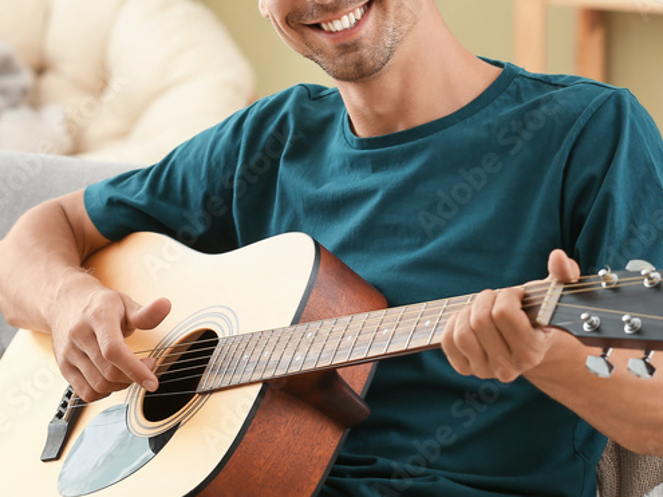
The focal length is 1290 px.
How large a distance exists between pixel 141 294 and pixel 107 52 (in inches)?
83.0

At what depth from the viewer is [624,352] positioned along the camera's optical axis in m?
1.12

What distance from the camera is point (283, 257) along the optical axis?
52.9 inches

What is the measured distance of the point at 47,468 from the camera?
142cm

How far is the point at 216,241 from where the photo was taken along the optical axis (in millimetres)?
1597

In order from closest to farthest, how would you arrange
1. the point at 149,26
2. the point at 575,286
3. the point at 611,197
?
1. the point at 575,286
2. the point at 611,197
3. the point at 149,26

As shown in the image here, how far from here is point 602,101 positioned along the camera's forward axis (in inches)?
50.2

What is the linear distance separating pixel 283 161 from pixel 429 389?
0.33 meters

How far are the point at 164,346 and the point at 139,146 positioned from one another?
1.80 meters

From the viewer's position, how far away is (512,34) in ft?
13.3

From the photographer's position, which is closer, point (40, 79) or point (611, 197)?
point (611, 197)

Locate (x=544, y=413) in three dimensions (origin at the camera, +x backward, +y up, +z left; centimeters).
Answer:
(-130, -16, -21)

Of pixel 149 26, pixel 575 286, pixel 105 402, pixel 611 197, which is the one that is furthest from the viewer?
pixel 149 26

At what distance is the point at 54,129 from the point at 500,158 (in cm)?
224

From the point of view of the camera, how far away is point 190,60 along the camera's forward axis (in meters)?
3.30

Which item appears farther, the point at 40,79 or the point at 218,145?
the point at 40,79

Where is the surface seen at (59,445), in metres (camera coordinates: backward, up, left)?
(-1.42, -0.21, 0.30)

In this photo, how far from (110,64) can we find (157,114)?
320 millimetres

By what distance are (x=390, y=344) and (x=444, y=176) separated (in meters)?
0.27

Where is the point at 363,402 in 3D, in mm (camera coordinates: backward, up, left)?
(-1260, -150, -31)

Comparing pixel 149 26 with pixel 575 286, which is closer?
pixel 575 286

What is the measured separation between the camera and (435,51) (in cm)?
136

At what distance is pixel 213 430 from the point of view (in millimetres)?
1243
